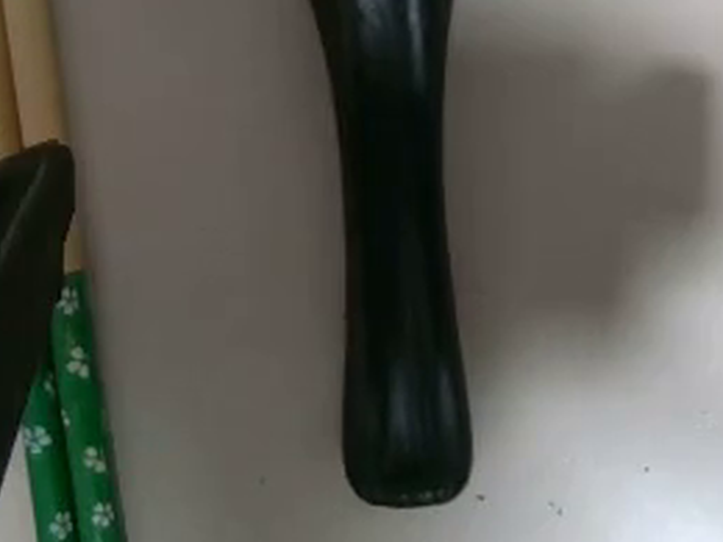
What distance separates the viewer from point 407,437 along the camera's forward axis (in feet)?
0.494

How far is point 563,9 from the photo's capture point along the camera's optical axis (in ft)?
0.504

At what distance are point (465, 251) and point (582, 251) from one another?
0.067ft

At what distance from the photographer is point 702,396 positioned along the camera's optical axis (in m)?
0.163

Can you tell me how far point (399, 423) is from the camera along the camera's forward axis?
0.150 metres

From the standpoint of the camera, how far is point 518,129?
0.157 metres

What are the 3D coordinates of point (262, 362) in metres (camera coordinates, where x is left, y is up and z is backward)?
(0.017, -0.016, -0.163)

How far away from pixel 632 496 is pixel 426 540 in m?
0.037

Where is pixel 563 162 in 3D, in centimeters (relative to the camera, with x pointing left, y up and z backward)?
(-3.5, 1.9, -15.7)

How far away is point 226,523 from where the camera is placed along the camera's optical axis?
0.550 ft

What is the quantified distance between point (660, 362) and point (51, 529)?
4.34 inches

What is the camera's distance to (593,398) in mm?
163

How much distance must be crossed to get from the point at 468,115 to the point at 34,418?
91 millimetres

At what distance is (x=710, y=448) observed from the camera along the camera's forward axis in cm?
16.4

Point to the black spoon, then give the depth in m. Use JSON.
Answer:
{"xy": [401, 115], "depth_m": 0.141}

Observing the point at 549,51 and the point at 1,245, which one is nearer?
the point at 1,245

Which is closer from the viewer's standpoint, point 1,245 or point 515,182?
point 1,245
